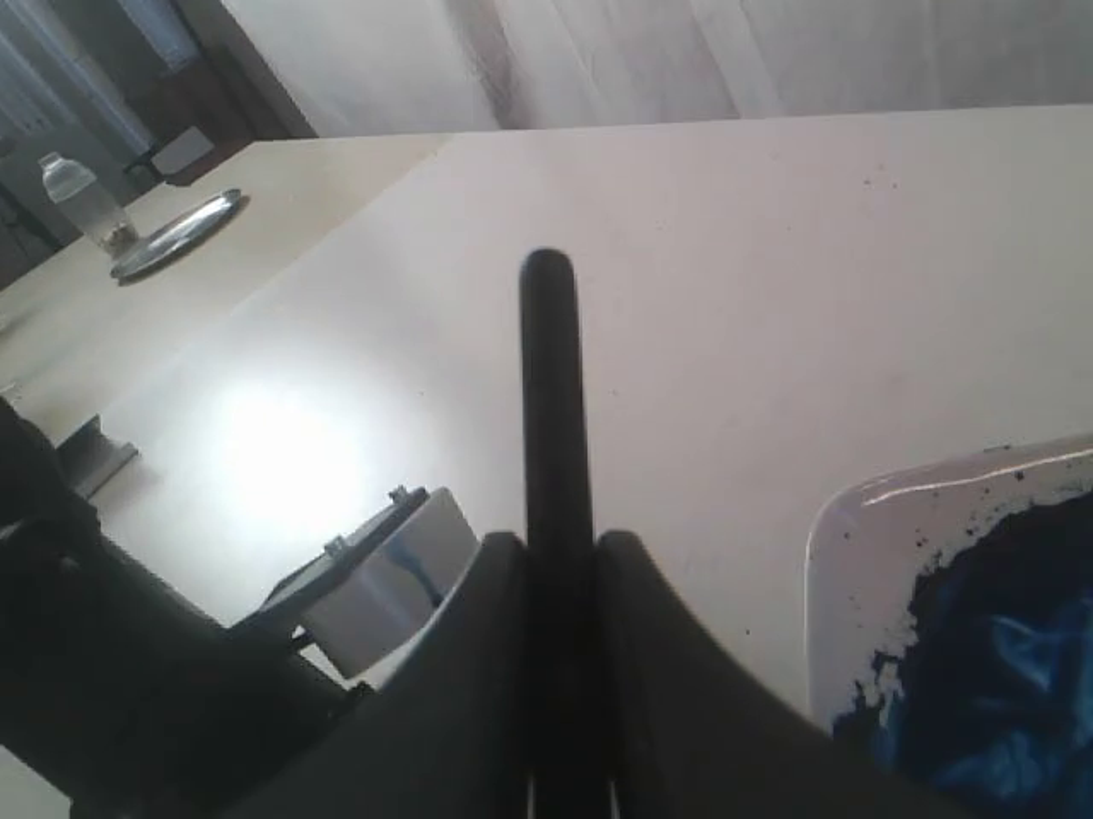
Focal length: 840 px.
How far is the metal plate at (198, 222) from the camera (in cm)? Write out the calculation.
True size ~ 26.4 cm
Edges: (112, 276), (244, 197)
Size in the image = sqrt((244 - 112)**2 + (276 - 197)**2) = 154 px
Distance from the camera = focal length * true size / size in the image = 840 * 26.4 / 154 = 144.0 cm
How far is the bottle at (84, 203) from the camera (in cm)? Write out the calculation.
True size ~ 8.4 cm
Edges: (69, 219), (101, 186)
Size in the image = sqrt((101 - 69)**2 + (219 - 186)**2) = 46 px
Distance from the camera = focal length * true size / size in the image = 840 * 8.4 / 46 = 153.4 cm
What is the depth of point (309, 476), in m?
0.580
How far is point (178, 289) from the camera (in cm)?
119.4
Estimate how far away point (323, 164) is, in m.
1.357
